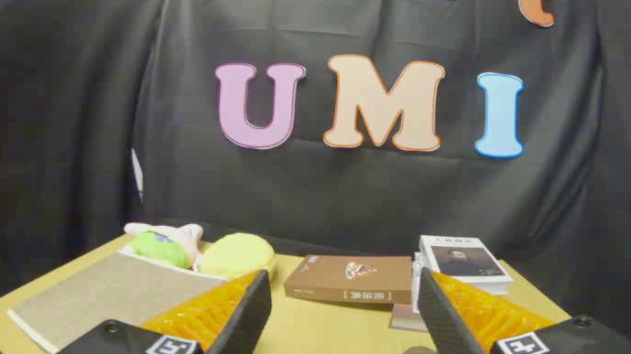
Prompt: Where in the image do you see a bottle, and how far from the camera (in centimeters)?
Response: Not in view

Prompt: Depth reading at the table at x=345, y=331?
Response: 49.3 cm

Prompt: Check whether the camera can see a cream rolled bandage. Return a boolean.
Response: False

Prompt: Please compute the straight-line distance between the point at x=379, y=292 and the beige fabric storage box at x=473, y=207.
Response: Not in frame

